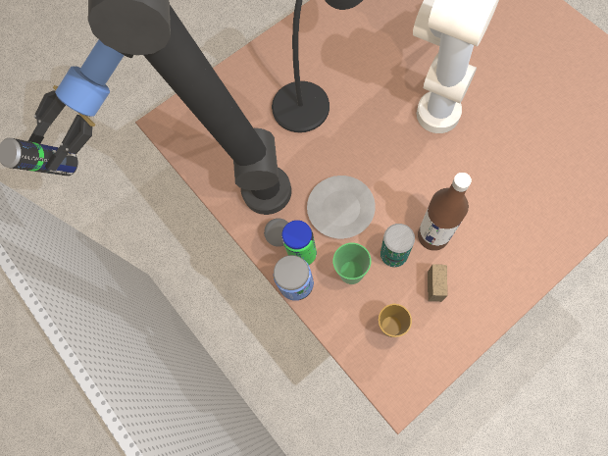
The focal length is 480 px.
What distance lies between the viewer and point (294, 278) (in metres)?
0.996

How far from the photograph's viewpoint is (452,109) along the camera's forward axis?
45.82 inches

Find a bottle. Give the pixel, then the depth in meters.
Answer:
(444, 214), 0.920 meters

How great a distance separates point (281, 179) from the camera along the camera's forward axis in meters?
1.163

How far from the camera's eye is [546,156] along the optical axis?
1163mm

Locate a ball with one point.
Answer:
(275,231)

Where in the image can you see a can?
[396,244]

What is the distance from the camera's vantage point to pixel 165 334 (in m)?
1.464

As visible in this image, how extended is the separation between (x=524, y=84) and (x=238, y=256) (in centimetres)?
123.0

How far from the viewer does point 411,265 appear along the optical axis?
1098 millimetres

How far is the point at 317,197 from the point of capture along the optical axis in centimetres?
116.5

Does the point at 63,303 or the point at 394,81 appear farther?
the point at 394,81

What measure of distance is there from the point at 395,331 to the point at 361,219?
0.913ft

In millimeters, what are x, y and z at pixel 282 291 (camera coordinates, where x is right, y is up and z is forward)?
(-45, -138, 1027)

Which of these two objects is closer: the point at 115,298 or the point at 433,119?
the point at 433,119

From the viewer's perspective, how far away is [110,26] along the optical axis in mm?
601

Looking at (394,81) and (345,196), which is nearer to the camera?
(345,196)

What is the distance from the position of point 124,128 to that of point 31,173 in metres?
0.439

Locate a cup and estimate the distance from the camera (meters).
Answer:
(351, 262), 1.109 meters

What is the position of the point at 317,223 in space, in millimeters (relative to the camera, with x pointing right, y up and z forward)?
(32, 11, 1141)

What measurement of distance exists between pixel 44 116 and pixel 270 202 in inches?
18.81
